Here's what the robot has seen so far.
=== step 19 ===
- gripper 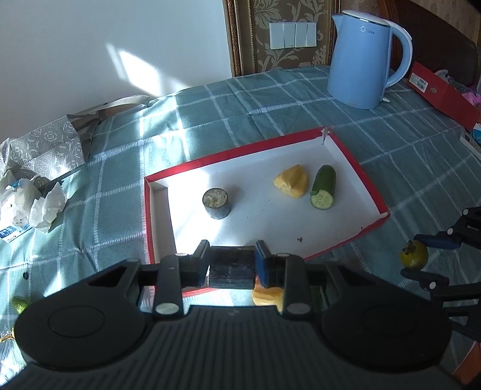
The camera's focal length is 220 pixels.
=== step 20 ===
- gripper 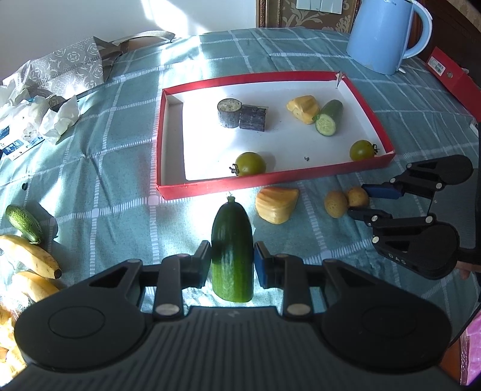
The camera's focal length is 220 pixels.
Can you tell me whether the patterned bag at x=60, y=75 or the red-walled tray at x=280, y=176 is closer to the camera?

The red-walled tray

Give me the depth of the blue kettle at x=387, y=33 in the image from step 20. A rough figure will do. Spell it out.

Thirty-three centimetres

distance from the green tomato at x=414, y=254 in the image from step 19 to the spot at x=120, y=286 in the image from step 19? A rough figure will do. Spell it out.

Twenty-five centimetres

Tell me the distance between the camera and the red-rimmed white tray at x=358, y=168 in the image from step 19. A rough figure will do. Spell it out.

Thirty centimetres

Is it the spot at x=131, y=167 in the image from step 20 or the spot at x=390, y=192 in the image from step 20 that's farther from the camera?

The spot at x=131, y=167 in the image from step 20

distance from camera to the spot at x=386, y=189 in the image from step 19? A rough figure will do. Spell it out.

Thirty-one centimetres

